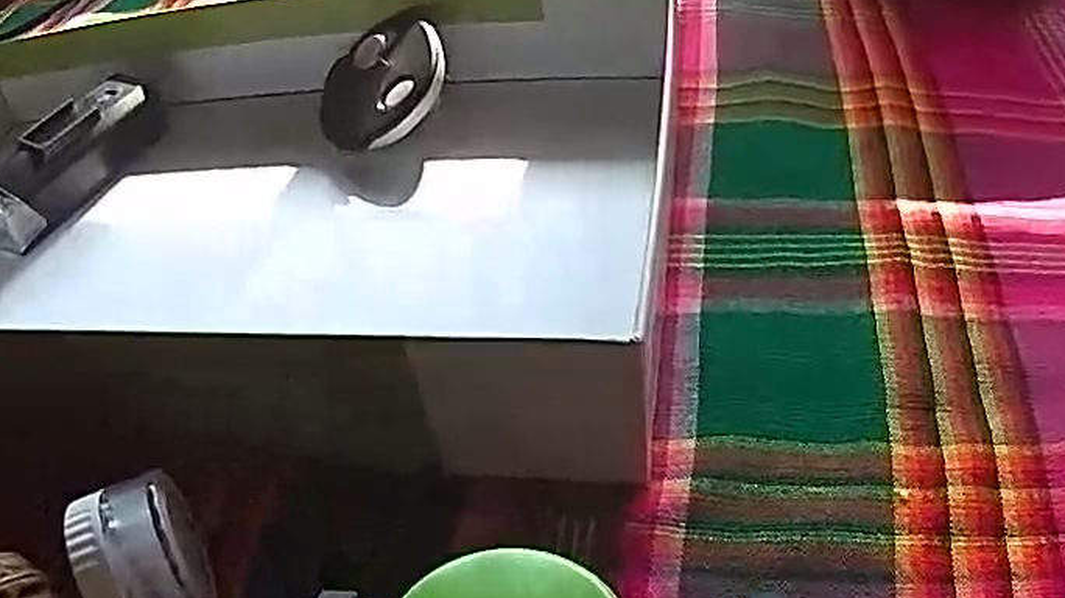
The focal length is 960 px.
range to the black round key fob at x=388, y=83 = 247 mm.
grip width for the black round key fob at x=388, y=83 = 42 mm.
